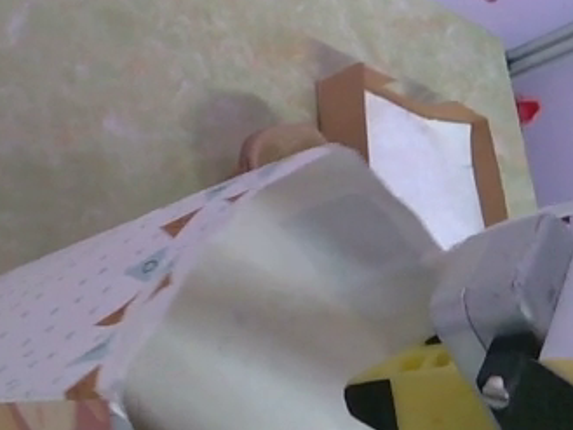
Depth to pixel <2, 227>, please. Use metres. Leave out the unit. 0.412
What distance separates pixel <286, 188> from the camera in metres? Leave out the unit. 0.230
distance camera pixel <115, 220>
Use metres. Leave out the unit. 0.474
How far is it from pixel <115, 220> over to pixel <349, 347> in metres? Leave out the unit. 0.243
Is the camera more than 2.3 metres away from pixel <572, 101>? no
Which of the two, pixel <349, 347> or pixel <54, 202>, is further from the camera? pixel <54, 202>
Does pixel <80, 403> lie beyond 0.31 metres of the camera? no
